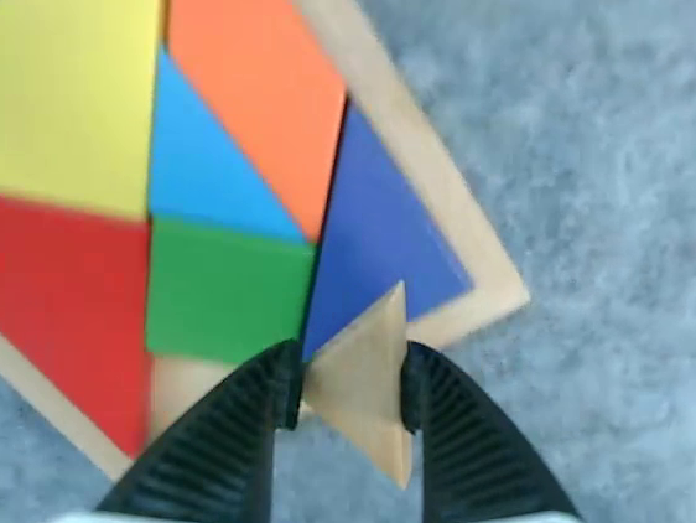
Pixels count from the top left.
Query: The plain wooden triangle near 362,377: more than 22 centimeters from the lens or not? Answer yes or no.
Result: No.
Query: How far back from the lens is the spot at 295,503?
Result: 16.5 centimeters.
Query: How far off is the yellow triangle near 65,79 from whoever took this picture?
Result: 11.2 centimeters.
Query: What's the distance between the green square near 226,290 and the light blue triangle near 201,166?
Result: 2.8 centimeters.
